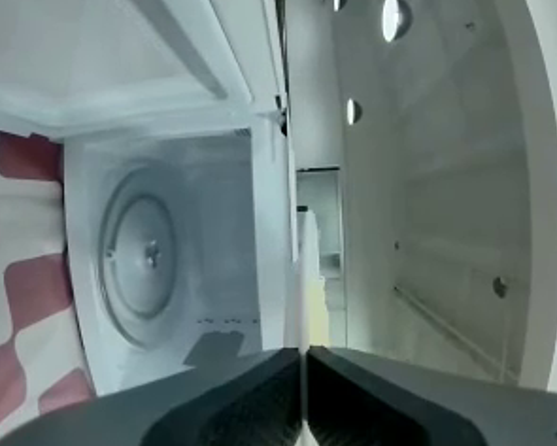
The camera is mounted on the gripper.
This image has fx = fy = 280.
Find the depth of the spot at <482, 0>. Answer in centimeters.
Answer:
around 223.8cm
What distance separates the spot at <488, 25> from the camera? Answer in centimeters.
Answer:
around 230.1cm
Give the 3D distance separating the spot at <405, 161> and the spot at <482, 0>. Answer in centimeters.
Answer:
around 315.8cm
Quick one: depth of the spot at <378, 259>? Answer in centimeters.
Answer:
around 548.4cm
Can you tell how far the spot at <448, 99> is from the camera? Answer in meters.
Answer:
around 3.460m
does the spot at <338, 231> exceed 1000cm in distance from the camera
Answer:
no
